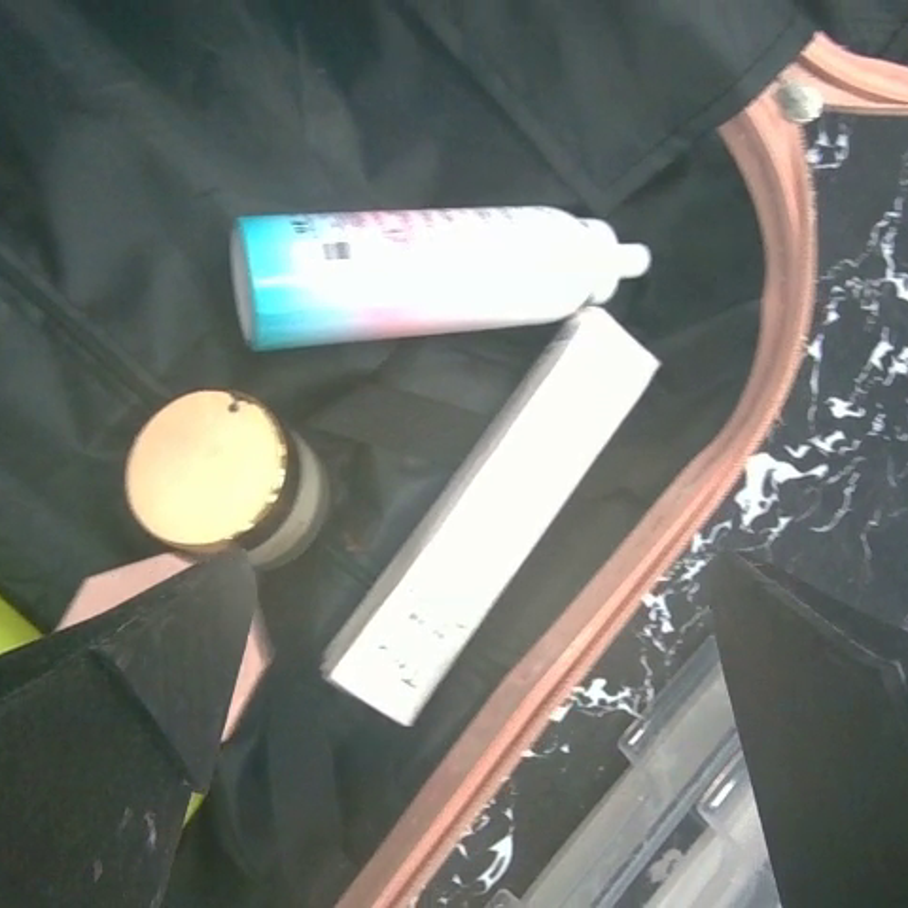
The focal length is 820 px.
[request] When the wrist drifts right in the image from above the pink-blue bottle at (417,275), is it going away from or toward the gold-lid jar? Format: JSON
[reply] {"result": "away from"}
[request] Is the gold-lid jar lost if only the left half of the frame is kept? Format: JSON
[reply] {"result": "no"}
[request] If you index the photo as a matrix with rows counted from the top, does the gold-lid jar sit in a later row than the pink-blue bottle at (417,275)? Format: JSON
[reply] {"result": "yes"}
